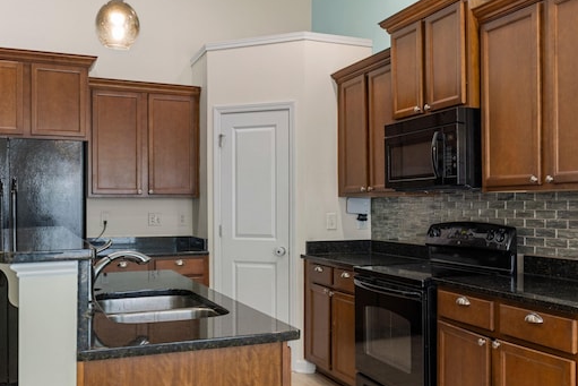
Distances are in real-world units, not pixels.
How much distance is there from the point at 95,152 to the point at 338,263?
7.44 ft

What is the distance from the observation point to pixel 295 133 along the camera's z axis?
4.42m

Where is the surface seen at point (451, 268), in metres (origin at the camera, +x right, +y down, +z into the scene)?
(0.95, 0.44, 3.32)

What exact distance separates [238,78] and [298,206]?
1143mm

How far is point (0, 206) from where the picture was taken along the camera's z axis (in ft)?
12.9

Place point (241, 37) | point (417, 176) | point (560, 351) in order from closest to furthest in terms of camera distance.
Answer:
1. point (560, 351)
2. point (417, 176)
3. point (241, 37)

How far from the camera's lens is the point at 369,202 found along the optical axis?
4.58 m

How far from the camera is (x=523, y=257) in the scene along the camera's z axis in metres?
3.04

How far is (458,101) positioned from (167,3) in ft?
10.7

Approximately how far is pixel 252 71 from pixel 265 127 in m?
0.45

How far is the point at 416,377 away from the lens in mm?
2925

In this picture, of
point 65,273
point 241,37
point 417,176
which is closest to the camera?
point 65,273

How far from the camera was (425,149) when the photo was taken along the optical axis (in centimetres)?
321

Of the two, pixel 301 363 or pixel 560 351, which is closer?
pixel 560 351

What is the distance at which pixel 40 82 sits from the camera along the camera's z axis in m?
4.26

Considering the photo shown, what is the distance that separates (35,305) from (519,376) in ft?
6.18

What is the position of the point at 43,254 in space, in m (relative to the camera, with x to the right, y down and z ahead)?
(-0.62, 0.16, 1.46)

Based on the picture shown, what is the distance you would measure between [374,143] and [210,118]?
4.58 feet

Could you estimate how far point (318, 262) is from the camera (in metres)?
4.14

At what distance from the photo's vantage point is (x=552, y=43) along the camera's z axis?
2526 millimetres

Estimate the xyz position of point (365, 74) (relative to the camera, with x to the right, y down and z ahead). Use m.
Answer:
(0.55, -0.85, 4.11)

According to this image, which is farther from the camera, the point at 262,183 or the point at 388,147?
the point at 262,183

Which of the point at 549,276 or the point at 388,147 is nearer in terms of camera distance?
the point at 549,276
